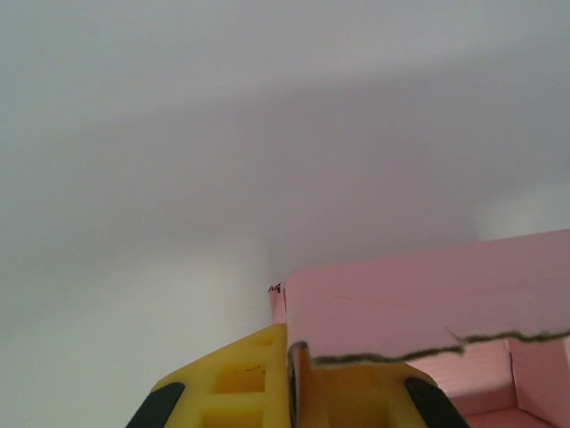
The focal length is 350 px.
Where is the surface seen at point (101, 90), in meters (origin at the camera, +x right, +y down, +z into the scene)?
(-0.140, -0.095, 0.267)

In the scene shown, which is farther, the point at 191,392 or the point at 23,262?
the point at 23,262

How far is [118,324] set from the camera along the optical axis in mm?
223

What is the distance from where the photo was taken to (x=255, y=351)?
7.5 centimetres

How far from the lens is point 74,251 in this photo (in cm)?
23.4

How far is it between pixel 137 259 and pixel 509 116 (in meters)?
0.298

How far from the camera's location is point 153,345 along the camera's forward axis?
0.721 feet

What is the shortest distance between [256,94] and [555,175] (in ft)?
0.767

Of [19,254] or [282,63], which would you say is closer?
[19,254]

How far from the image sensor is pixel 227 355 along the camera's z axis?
7.4 cm

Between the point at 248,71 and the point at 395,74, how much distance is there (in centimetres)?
11.7

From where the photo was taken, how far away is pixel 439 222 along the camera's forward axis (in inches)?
9.71

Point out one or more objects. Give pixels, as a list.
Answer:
- thin pink wall [427, 298]

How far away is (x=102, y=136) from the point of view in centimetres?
25.6

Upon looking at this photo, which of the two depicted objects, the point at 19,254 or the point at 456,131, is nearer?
the point at 19,254

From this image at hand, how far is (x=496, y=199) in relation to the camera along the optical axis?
25.3 centimetres

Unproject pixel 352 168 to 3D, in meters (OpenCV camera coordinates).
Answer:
(0.051, -0.034, 0.256)
